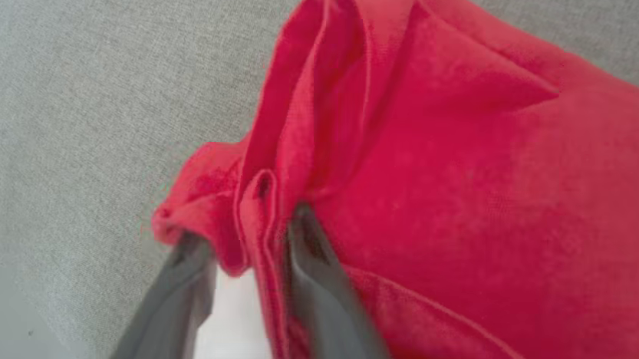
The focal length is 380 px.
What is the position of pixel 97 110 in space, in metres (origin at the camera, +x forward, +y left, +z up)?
(0.178, 0.112, 0.036)

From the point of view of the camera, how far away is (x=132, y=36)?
18.6 cm

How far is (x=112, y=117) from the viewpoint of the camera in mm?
175

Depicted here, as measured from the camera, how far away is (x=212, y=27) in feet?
0.577

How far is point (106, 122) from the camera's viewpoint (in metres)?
0.175

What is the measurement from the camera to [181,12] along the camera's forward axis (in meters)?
0.183

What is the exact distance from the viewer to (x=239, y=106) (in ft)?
0.515

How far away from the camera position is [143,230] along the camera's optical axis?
153 mm

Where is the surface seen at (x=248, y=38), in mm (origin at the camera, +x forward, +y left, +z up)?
(168, 32, 63)

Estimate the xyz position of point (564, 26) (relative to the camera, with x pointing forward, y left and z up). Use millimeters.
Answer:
(126, -73, 46)

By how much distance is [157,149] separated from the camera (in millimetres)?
164

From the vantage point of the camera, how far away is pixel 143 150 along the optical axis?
0.545ft
